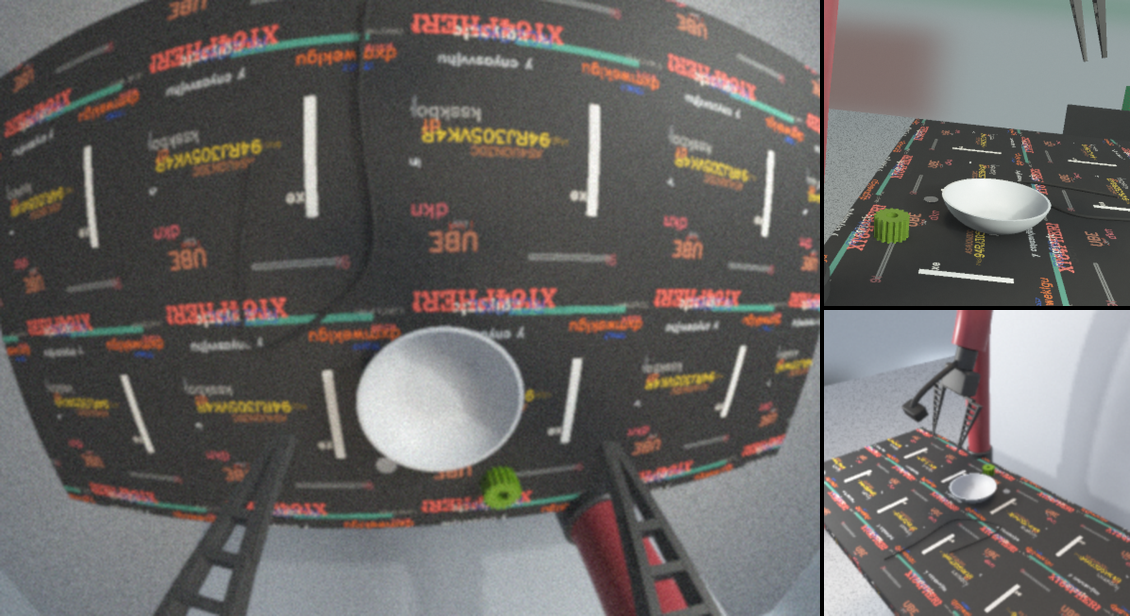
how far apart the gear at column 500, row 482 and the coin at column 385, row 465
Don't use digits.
Eleven centimetres.
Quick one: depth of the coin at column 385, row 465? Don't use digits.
Thirty-five centimetres.
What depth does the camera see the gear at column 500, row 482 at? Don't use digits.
Thirty-four centimetres.
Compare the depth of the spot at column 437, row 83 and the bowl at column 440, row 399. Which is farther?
The bowl at column 440, row 399.
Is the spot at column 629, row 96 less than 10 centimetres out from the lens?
No.
